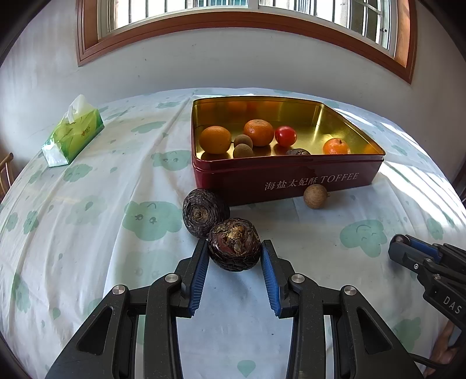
Prompt: Told to pick the object farther right in the photo, which should the robot choose: the small brown fruit at (314, 196) or the wrinkly dark fruit at (233, 240)?
Response: the small brown fruit

Prompt: Which direction, left or right as seen by the camera, moves the wrinkly dark fruit at (233, 240) horizontally farther from the small brown fruit at (314, 196)?
Response: left

